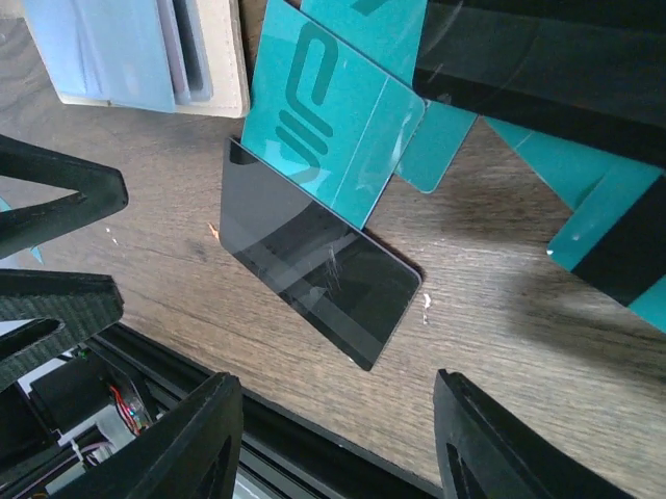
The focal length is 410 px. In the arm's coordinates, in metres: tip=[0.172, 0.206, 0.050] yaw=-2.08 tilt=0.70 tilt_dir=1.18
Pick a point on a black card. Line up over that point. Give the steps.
Black card: at (346, 285)
Where the gripper would land: (423, 314)
Gap right in the image ≈ -0.028 m
Gap up in the image ≈ -0.001 m
Image right, in the arm's axes = (cos(yaw), sin(yaw)) = (cos(-2.08), sin(-2.08)) = (-0.487, -0.873)
Image up, in the arm's axes = (-sin(yaw), cos(yaw)) = (0.873, -0.487)
Move = gap right · image right + gap up · image up = -0.028 · (-0.487, -0.873) + (-0.001) · (0.873, -0.487) = (0.013, 0.025) m
Goal = tip + move = (0.172, 0.206) + (0.013, 0.025) = (0.185, 0.231) m
Length of the move = √(0.013² + 0.025²) = 0.028 m
Lined up before the move (within 0.02 m)? 0.028 ≥ 0.02, so no
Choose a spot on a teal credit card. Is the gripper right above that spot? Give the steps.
Teal credit card: at (334, 122)
Where the gripper would land: (423, 314)
Gap right in the image ≈ -0.031 m
Gap up in the image ≈ 0.052 m
Image right, in the arm's axes = (cos(yaw), sin(yaw)) = (cos(-2.08), sin(-2.08)) = (-0.487, -0.873)
Image up, in the arm's axes = (-sin(yaw), cos(yaw)) = (0.873, -0.487)
Move = gap right · image right + gap up · image up = -0.031 · (-0.487, -0.873) + 0.052 · (0.873, -0.487) = (0.060, 0.002) m
Goal = tip + move = (0.172, 0.206) + (0.060, 0.002) = (0.232, 0.208) m
Length of the move = √(0.060² + 0.002²) = 0.060 m
Lined up (within 0.02 m)? 0.060 ≥ 0.02, so no
